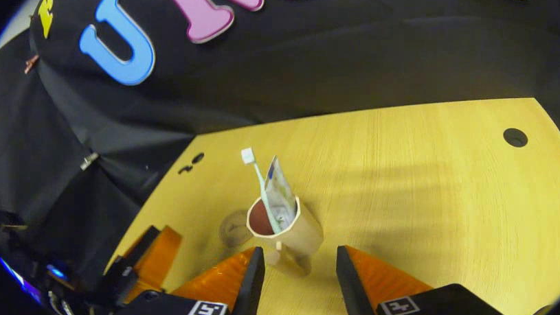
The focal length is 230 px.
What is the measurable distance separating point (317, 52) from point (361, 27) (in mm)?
99

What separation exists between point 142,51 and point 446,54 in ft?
2.177

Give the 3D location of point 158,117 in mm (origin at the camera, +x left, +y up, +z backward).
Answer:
(448, 162, -709)

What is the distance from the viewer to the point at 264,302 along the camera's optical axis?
0.255 metres

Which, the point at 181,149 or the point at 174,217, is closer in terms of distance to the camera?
the point at 174,217

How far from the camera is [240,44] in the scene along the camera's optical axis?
372 millimetres

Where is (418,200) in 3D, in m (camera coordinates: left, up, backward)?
(-0.202, -0.074, -0.274)

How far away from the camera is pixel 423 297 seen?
2.38 inches

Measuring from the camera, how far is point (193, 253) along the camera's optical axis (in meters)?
0.393

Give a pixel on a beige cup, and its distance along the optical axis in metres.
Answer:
[294,233], 0.256 metres

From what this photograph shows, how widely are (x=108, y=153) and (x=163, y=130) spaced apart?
37.8cm

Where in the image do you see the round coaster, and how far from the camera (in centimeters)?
(231, 228), 40.9 centimeters

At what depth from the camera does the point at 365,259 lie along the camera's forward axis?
0.376 feet

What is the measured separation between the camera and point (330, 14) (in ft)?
0.914

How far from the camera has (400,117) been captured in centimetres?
41.8

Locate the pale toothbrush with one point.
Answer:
(250, 159)

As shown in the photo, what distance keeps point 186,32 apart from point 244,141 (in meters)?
0.392

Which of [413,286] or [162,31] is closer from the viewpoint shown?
[413,286]

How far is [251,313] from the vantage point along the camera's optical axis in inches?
3.23

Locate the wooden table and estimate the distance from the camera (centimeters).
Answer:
(438, 185), 27.1 centimeters

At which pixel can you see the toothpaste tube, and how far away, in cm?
(281, 199), 25.2 cm

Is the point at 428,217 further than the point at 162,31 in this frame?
No
